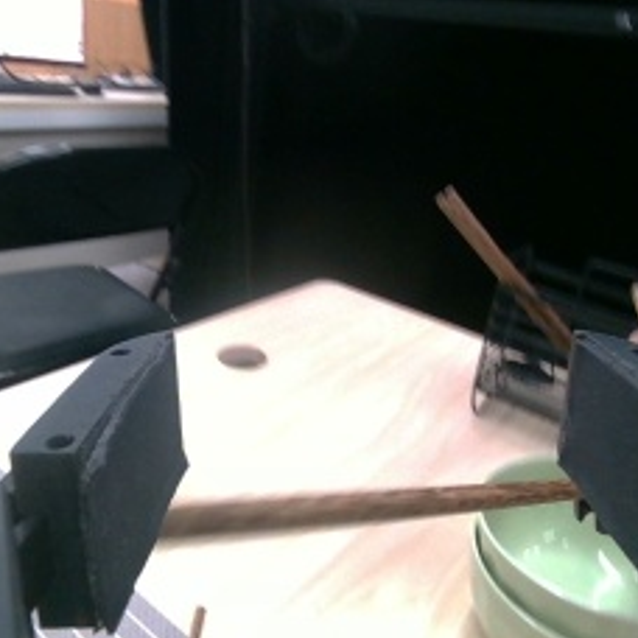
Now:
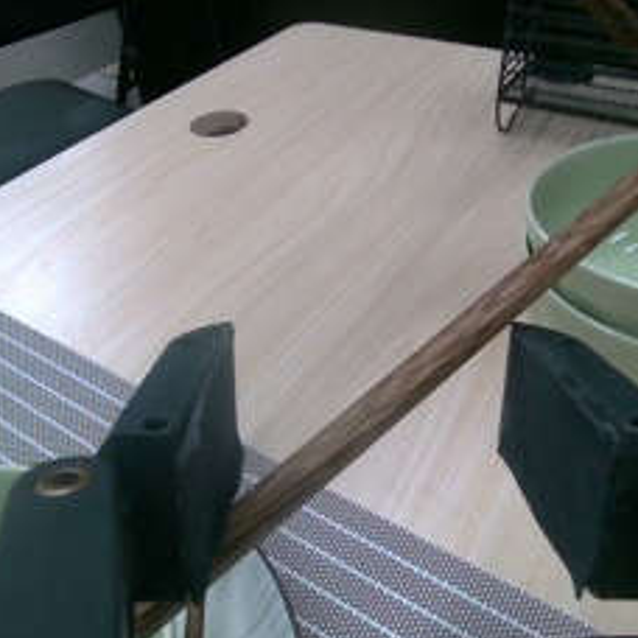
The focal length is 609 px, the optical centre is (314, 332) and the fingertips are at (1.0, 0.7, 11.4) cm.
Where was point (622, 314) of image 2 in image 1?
[542, 608]
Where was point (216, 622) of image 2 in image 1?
out of view
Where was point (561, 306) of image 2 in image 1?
[493, 590]
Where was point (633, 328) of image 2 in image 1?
[551, 621]
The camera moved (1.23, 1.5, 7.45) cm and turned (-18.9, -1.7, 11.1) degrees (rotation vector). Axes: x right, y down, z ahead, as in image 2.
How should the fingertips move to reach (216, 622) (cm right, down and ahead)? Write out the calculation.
Same point in image 1: out of view, so can't triangulate
Depth by eye ~ 21.1 cm
Right of the camera = (x - centre x) * depth / focal length = (216 - 314) * 21.1 / 609 = -3.4 cm
Down from the camera = (y - centre y) * depth / focal length = (622 - 332) * 21.1 / 609 = 10.0 cm
Offset = (right, down, depth) - fingertips = (-3.4, 10.0, 21.1) - (1.0, 0.7, 11.4) = (-4.4, 9.3, 9.7) cm
Between the fingers? no
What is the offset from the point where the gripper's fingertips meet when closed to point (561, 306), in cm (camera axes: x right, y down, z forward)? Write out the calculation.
Same point in image 1: (493, 590)
Lens distortion: small
Without the rotation = (493, 590) rotated by (18.9, 1.7, -11.1) degrees = (525, 340)
Shift in x = 525 - 561 = -36 px
Pixels from centre = 525 - 314 = 211 px
Depth = (focal length * move right - pixels from centre * move ahead) / shift = (609 * 1.23 - 211 * 7.45) / (-36) = (749.07 - 1571.95) / (-36) = -822.88 / (-36) = 22.9 cm
Right of the camera = (x - centre x) * depth / focal length = (561 - 314) * 22.9 / 609 = 9.3 cm
Down from the camera = (y - centre y) * depth / focal length = (306 - 332) * 22.9 / 609 = -1.0 cm
Offset = (right, down, depth) - fingertips = (9.3, -1.0, 22.9) - (1.0, 0.7, 11.4) = (8.3, -1.7, 11.5) cm
Between the fingers? no
